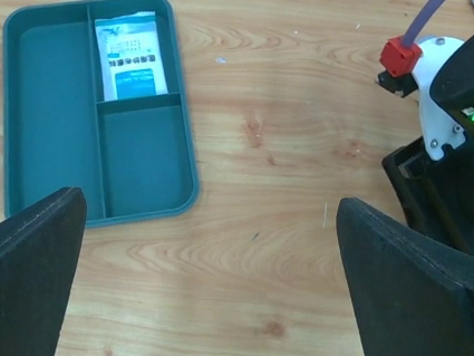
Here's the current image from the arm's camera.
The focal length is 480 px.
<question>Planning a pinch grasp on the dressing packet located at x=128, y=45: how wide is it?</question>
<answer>5.5 centimeters</answer>
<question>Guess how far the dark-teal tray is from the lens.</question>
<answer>43.2 centimeters</answer>
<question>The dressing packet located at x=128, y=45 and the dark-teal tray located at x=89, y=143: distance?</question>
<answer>10.4 centimeters</answer>
